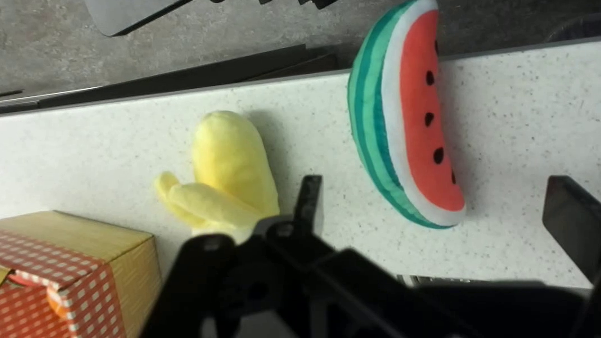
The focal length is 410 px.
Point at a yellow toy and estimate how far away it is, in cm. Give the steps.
Position in the image: (233, 158)
Opposite edges: (185, 224), (263, 142)
Size in the image = √((263 − 185)² + (224 − 142)²) = 113 px
True size ≈ 7.4 cm
Depth = focal length × true size ÷ size in the image = 410 × 7.4 ÷ 113 = 26.8 cm
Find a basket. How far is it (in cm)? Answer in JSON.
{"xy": [101, 299], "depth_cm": 32.0}
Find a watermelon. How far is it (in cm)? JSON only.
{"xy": [409, 113], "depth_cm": 21.3}
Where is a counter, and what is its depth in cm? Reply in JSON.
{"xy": [554, 113], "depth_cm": 23.1}
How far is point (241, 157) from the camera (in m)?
0.272
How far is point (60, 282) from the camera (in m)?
0.290
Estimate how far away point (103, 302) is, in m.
0.323
